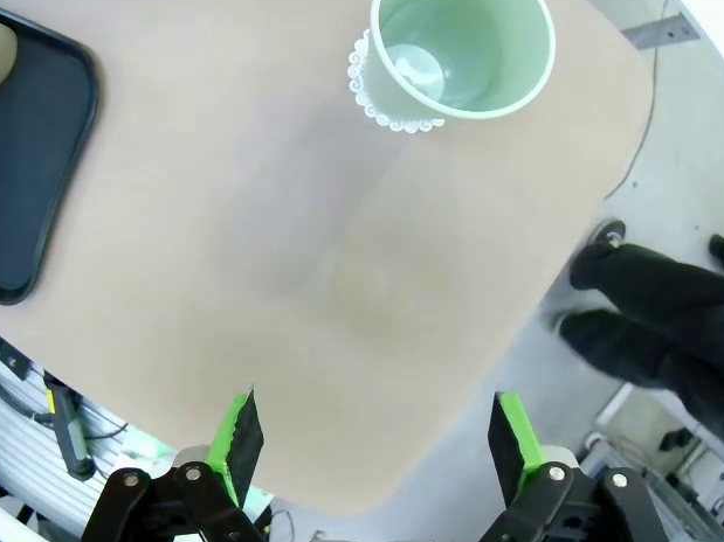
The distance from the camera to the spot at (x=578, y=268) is 124.9 cm.
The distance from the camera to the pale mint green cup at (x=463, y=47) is 26.8 cm.
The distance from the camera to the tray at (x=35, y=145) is 29.2 cm.
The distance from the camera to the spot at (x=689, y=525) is 118.9 cm.
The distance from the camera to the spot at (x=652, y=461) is 168.7 cm.
